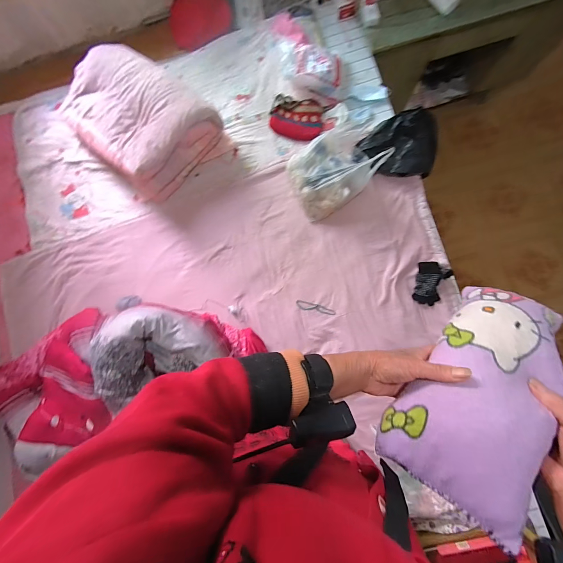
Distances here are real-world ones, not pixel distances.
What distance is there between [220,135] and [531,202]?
185.8cm

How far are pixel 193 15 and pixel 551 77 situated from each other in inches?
86.82

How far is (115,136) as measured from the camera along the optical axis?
112.6 cm

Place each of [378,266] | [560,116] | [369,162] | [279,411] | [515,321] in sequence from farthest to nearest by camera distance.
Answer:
[560,116] > [378,266] > [369,162] > [515,321] > [279,411]

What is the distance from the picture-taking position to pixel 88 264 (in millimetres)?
1228

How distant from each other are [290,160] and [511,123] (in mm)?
1700

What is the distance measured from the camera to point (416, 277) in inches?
44.50

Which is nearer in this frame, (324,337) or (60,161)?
(324,337)

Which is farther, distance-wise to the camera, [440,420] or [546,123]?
[546,123]

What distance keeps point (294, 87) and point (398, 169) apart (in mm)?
560

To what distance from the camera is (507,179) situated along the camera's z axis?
183.9cm

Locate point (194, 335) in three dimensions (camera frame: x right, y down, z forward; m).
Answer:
(-0.261, 0.162, 0.863)

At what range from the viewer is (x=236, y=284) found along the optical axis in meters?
1.191

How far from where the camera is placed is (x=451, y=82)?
1749 mm

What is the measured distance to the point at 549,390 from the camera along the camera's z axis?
0.315 meters

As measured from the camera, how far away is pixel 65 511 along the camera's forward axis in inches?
6.13

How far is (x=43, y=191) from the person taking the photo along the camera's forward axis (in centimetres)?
129.9

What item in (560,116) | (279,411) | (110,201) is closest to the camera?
(279,411)

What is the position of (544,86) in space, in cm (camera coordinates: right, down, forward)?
(171.2, -126.9, 187.3)

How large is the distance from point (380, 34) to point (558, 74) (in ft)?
4.876

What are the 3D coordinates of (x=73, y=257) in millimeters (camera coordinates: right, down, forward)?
(-887, -101, 1226)

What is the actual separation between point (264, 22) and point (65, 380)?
170.3cm

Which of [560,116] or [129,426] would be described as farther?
[560,116]
